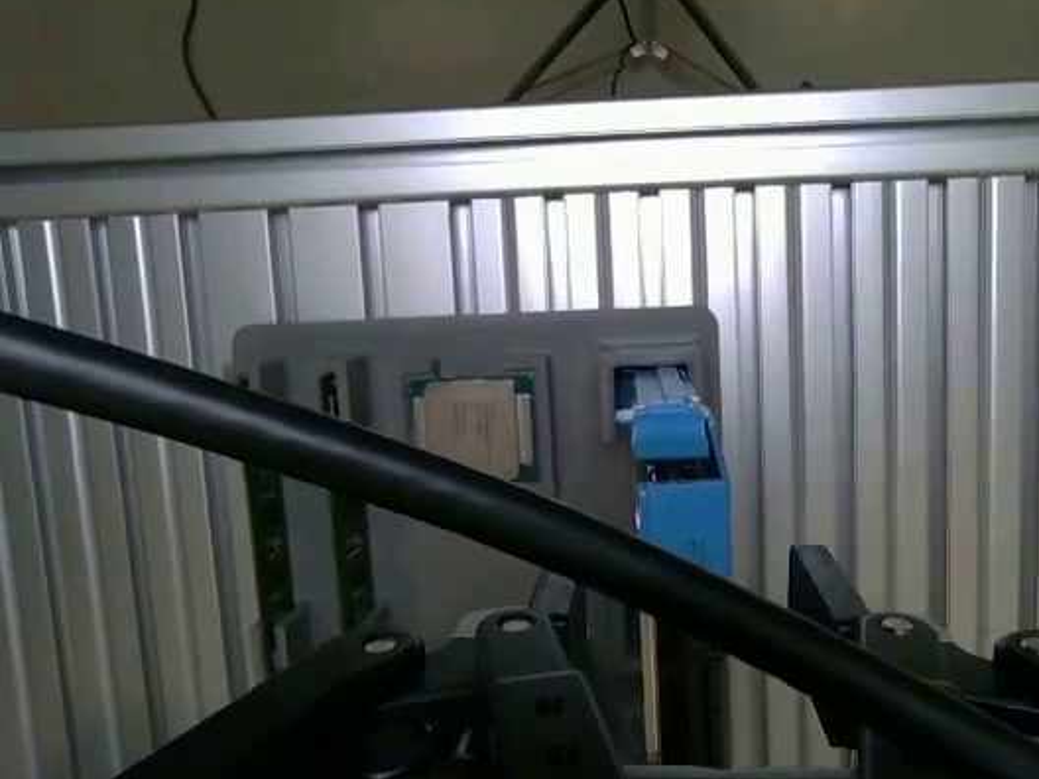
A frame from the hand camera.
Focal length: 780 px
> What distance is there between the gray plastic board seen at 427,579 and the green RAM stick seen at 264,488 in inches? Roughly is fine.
3
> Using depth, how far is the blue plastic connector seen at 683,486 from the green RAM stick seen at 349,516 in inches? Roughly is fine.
8
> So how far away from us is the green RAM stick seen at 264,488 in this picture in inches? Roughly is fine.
13
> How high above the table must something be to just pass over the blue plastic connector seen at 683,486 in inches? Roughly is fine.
7
